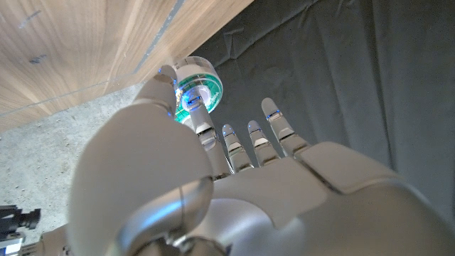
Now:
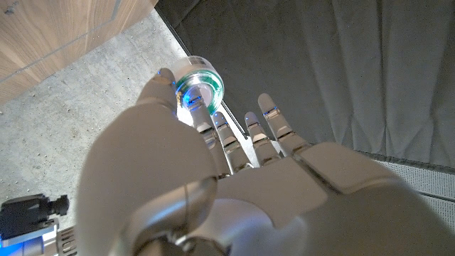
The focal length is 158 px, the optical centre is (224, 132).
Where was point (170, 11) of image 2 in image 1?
hidden
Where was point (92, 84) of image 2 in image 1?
[100, 123]
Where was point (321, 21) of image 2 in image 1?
[324, 102]
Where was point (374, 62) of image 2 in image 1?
[380, 148]
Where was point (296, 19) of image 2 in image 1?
[300, 96]
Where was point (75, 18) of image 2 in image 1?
[98, 70]
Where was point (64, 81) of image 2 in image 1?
[74, 116]
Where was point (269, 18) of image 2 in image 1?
[275, 91]
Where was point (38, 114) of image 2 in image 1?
[35, 145]
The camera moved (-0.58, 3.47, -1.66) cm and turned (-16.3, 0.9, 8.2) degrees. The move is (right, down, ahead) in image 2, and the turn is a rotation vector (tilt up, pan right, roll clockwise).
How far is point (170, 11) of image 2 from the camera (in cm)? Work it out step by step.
In image 1: hidden, so can't triangulate
Depth ≈ 76.1 cm
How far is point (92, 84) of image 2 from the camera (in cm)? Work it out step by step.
In image 1: (100, 123)
Lens distortion: small, but non-square pixels can throw off triangulation
Depth ≈ 64.4 cm
